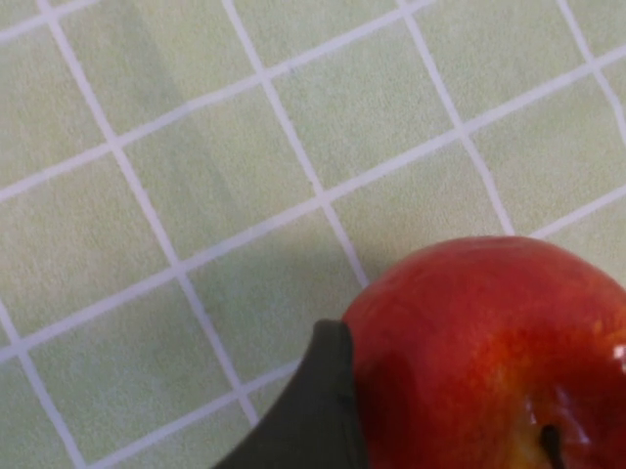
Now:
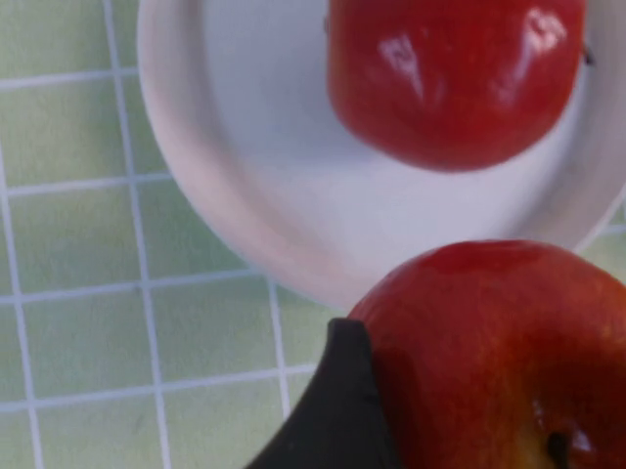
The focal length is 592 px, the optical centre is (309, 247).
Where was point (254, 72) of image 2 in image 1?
out of view
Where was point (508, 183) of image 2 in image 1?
out of view
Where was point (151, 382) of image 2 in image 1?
out of view
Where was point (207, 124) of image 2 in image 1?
out of view
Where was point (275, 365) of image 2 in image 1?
out of view
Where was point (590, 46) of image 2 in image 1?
out of view
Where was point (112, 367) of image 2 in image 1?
out of view
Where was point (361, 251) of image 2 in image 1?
out of view
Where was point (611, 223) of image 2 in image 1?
out of view
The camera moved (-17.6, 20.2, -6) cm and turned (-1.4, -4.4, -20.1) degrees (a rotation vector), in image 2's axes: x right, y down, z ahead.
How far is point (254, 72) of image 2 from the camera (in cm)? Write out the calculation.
Match in image 1: out of view, so can't triangulate
Depth by eye ≈ 23.0 cm
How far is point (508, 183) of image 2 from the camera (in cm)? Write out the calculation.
Match in image 1: out of view, so can't triangulate
Depth by eye ≈ 23.4 cm
